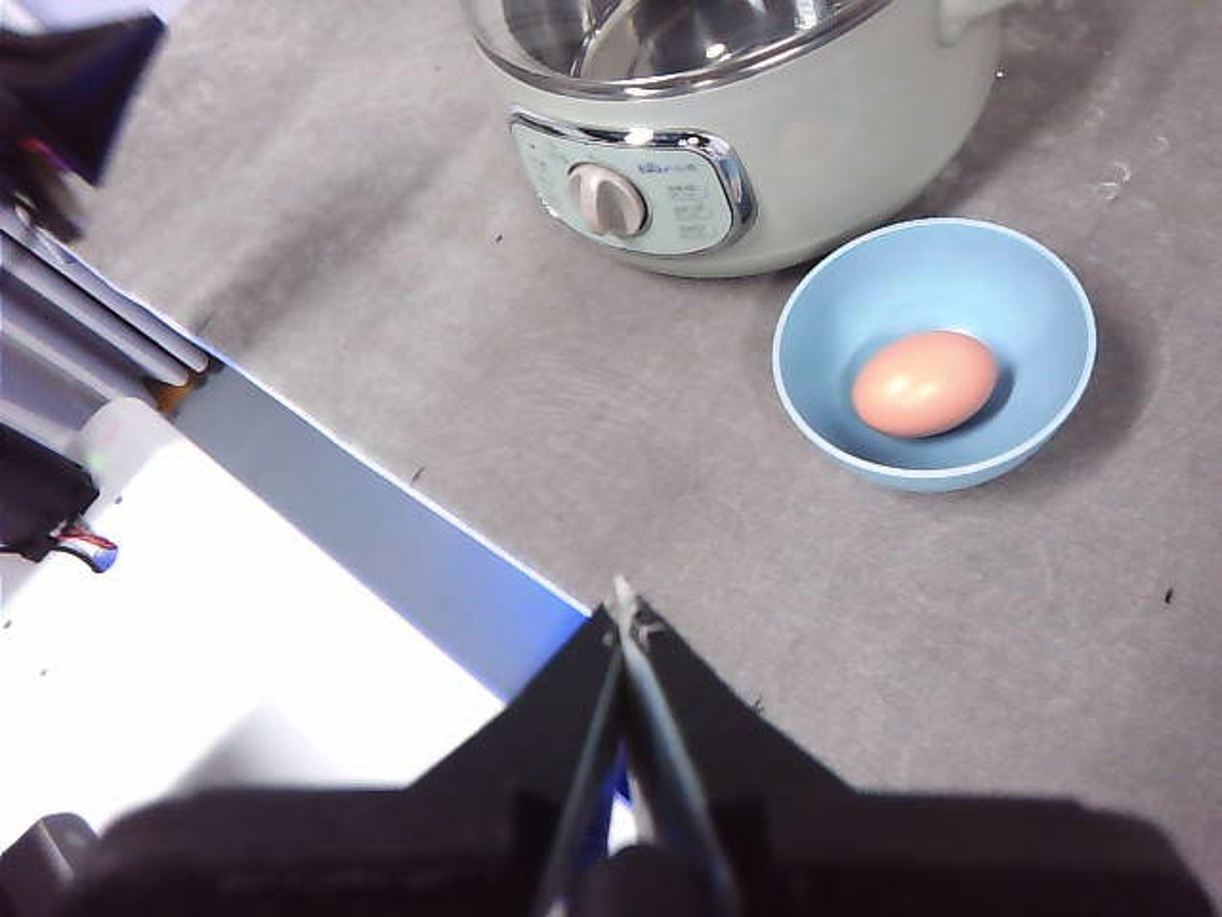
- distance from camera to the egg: 35.2 centimeters
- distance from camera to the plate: 37.8 centimeters
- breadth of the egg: 5.8 centimeters
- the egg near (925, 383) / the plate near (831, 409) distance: 4.2 centimeters
